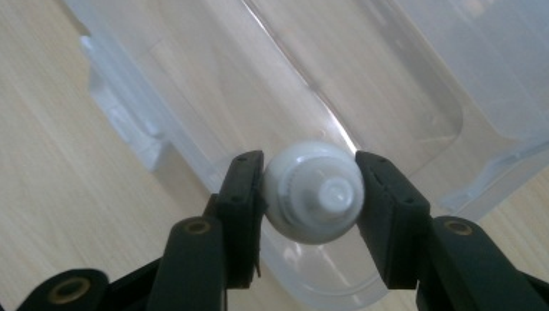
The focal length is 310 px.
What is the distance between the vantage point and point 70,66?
25.5 cm

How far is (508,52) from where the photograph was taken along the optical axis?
25.3 cm

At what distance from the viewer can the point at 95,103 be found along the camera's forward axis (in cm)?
25.4

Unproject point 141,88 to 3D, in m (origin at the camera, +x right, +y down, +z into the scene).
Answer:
(-0.065, -0.033, 0.154)

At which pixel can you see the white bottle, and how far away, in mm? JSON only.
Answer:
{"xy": [313, 192], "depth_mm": 78}

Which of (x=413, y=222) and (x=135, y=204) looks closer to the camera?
(x=413, y=222)

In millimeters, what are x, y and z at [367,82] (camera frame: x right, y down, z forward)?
(76, -60, 253)

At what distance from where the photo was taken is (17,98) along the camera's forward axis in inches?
10.04

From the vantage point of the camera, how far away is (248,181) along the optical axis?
0.09 metres

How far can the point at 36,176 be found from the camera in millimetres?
254

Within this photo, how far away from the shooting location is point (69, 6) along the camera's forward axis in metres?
0.26

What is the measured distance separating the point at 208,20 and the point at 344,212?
0.745 ft

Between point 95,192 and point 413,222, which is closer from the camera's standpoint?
point 413,222

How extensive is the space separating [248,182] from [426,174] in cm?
21.3

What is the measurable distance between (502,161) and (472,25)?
0.12 meters

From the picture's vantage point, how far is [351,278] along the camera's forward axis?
252mm

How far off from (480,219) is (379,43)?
16.7cm
